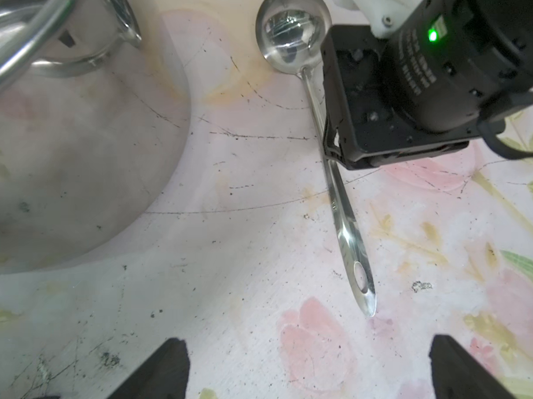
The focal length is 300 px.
remaining gripper advance to the spoon at (292, 19):
26.4cm.
the spoon at (292, 19) L-R distance from jaws:
Left by 1.6cm.
EE vertical move in image to aim at the spoon at (292, 19):
Up.
